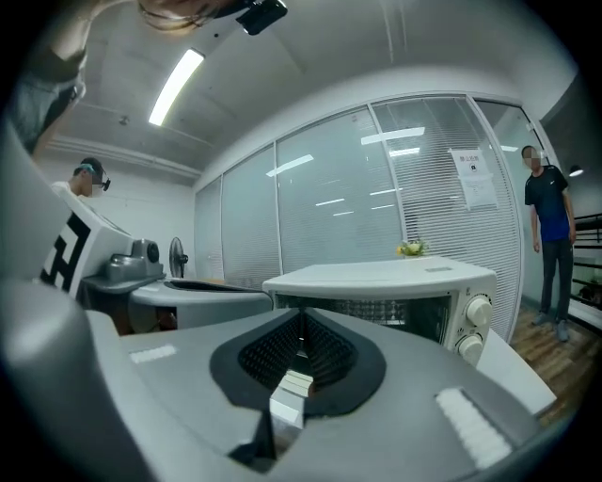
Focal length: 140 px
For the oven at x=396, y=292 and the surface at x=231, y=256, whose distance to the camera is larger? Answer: The surface at x=231, y=256.
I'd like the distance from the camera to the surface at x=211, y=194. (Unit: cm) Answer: I'd estimate 216.4 centimetres.
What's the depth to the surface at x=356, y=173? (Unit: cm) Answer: Roughly 107.7 centimetres from the viewpoint.
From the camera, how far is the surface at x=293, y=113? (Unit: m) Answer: About 1.397 metres.
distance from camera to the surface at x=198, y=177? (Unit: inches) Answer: Maybe 98.4 inches.
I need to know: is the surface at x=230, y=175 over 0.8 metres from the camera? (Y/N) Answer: Y
